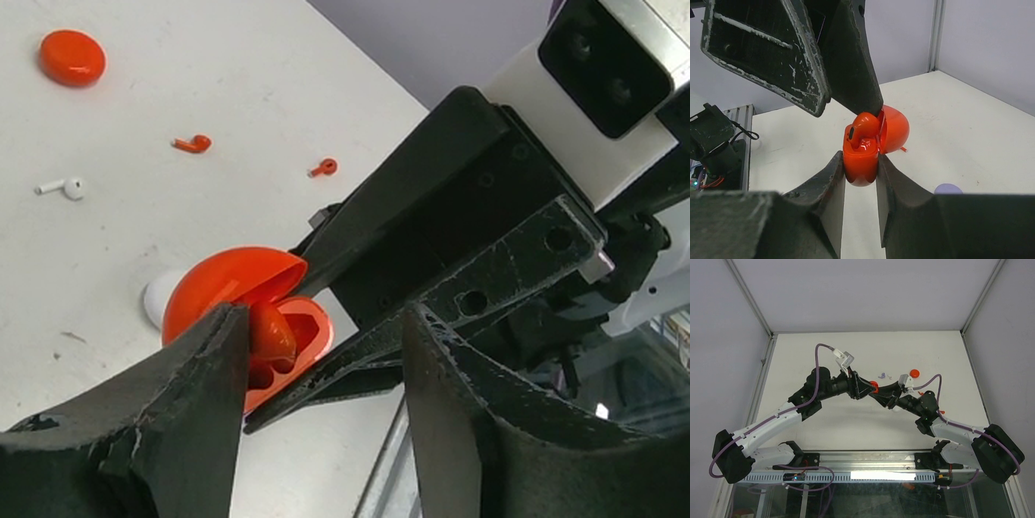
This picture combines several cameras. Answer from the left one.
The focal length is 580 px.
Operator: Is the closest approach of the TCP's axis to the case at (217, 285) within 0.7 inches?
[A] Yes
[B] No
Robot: B
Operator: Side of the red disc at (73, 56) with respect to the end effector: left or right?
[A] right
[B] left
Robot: B
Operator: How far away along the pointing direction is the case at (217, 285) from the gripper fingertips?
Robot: 0.8 centimeters
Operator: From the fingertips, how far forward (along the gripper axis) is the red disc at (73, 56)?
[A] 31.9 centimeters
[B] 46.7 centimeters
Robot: A
